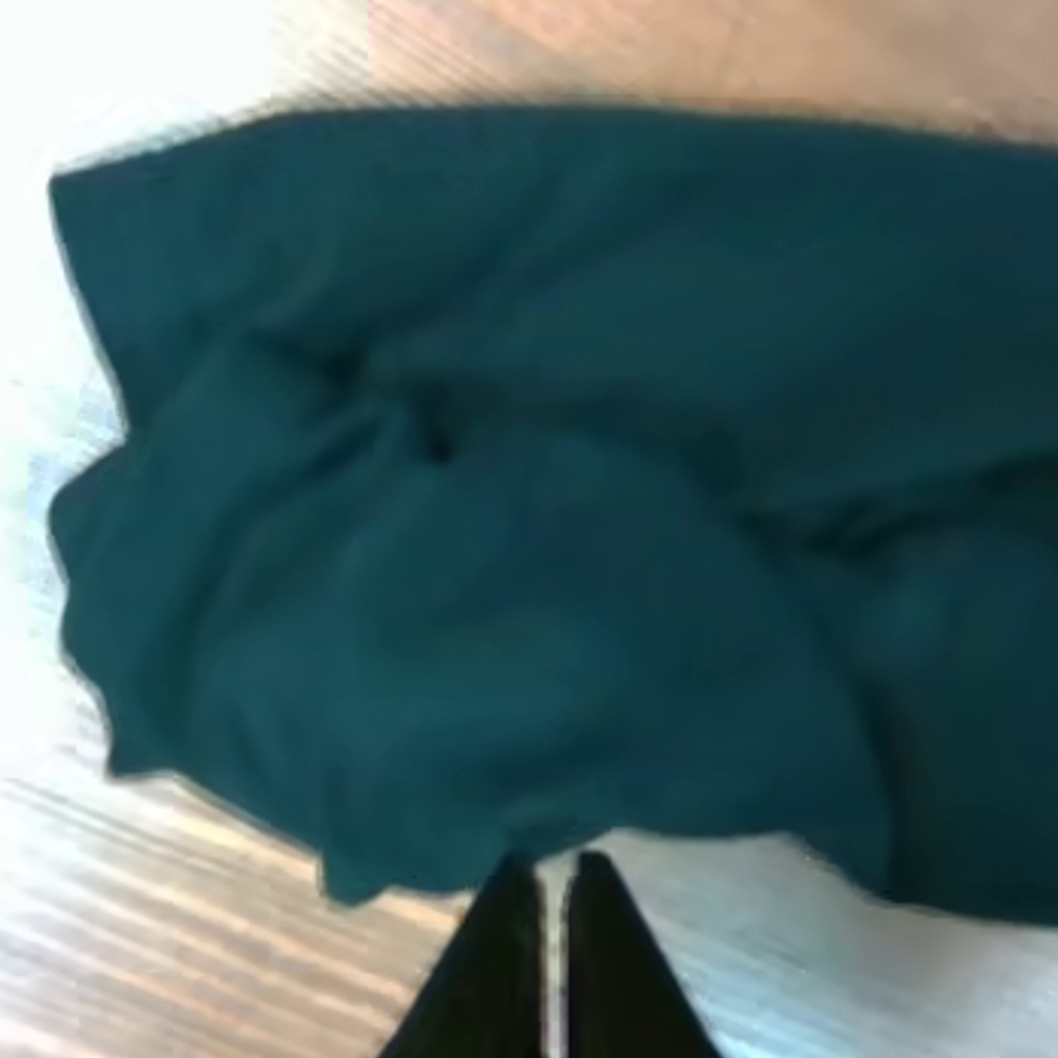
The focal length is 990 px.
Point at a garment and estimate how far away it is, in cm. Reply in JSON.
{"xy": [883, 490], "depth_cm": 24.5}
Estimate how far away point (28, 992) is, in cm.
23.5
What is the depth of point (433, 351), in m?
0.223
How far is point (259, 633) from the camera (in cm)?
21.3
